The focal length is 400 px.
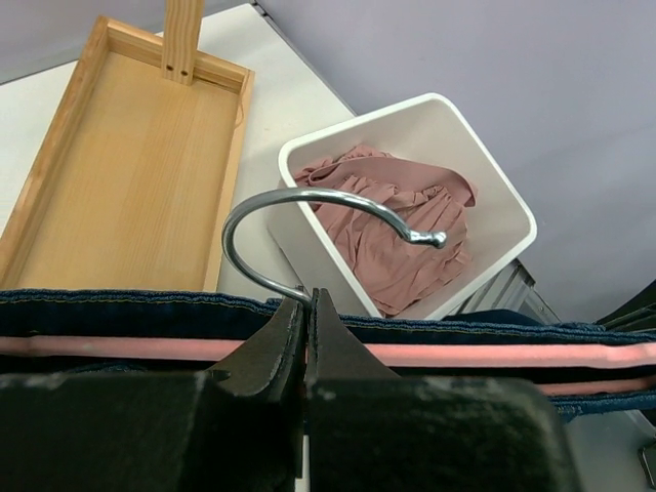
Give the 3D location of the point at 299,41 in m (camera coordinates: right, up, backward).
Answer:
(-0.054, 0.431, -0.826)

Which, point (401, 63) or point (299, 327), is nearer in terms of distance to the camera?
point (299, 327)

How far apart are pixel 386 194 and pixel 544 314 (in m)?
0.493

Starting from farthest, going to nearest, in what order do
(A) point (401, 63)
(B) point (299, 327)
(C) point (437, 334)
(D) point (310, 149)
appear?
(A) point (401, 63) → (D) point (310, 149) → (C) point (437, 334) → (B) point (299, 327)

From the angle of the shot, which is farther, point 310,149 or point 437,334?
point 310,149

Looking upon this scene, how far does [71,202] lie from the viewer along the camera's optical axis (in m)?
0.519

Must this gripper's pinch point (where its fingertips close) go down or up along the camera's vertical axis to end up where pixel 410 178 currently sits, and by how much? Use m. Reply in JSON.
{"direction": "up", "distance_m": 0.113}

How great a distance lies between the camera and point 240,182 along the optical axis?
0.632 m

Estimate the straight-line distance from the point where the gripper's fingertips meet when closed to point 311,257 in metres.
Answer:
0.366

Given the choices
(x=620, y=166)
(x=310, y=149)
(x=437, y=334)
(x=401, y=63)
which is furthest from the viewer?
(x=401, y=63)

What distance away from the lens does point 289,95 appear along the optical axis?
0.740 meters

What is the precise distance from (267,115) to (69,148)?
0.309 m

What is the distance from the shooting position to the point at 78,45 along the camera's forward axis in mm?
609

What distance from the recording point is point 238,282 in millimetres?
572

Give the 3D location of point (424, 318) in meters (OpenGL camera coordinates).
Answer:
(0.116, -0.080, -0.474)

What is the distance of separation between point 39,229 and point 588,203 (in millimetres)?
798

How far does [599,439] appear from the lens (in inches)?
28.86

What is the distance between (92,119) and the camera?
22.47 inches

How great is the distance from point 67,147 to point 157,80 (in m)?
0.186

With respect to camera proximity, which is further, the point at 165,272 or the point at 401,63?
the point at 401,63

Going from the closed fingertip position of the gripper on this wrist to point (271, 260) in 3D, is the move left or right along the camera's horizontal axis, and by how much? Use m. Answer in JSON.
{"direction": "left", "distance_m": 0.077}

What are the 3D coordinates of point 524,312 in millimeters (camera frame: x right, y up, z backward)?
(385, -119, -777)

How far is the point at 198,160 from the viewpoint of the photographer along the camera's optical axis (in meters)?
0.612

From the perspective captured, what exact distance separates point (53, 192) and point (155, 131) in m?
0.166

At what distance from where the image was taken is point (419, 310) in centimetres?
52.7

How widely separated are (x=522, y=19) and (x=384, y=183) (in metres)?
0.313

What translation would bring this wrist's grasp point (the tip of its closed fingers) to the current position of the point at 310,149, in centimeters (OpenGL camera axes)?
(-1.5, 14.7, -36.6)
